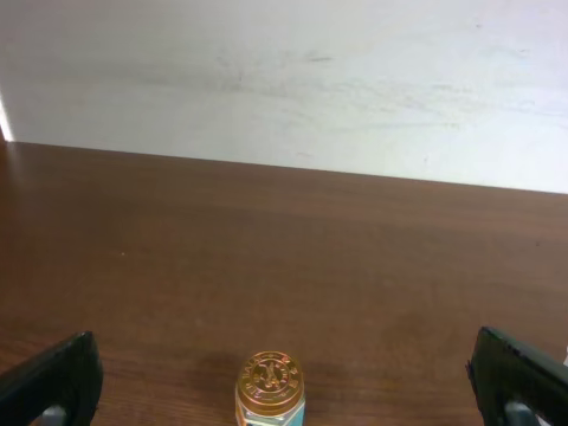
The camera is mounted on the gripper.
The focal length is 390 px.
What side-to-side motion aligns the claw with the small gold-capped bottle (cm)?
1.2 centimeters left
Tell me the distance from the camera to the small gold-capped bottle. Answer in cm.
22.0 centimeters
in gripper-cam coordinates, is the small gold-capped bottle an up move or a down move?
Down
